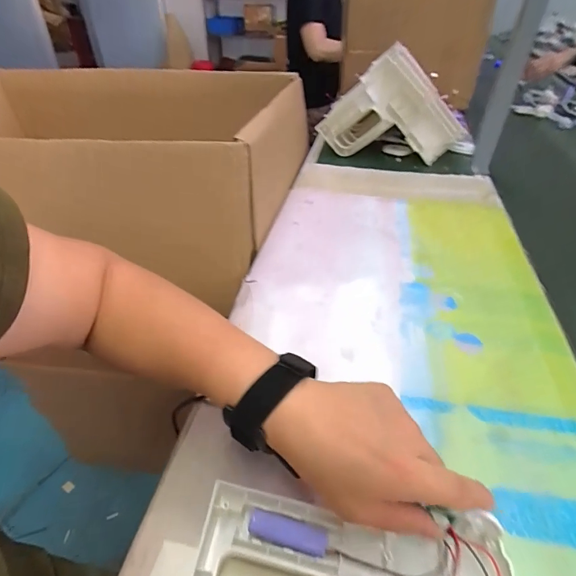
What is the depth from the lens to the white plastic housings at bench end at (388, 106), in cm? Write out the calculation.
Edge pixels: (334, 152), (429, 76)
Physical span across the view ~ 23.2 cm
Span in the image = sqrt((429 - 334)**2 + (152 - 76)**2) = 122 px
Focal length ~ 380 px
Distance = focal length * physical span / span in the image = 380 * 23.2 / 122 = 72.3 cm
